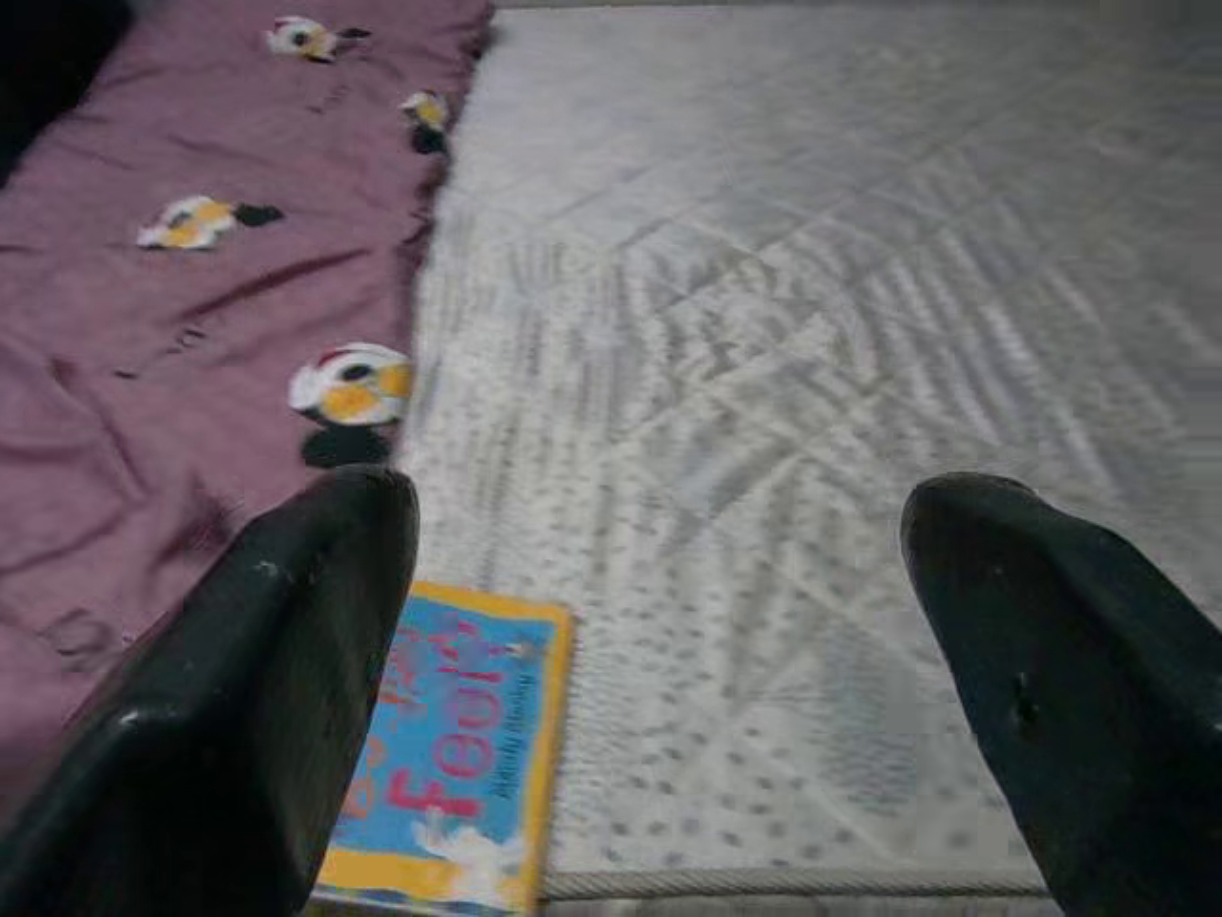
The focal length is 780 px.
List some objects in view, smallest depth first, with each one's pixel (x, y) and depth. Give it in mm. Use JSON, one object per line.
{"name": "blue book", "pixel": [445, 809], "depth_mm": 361}
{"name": "white mattress", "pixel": [705, 295], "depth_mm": 680}
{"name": "purple blanket", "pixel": [209, 264], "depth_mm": 683}

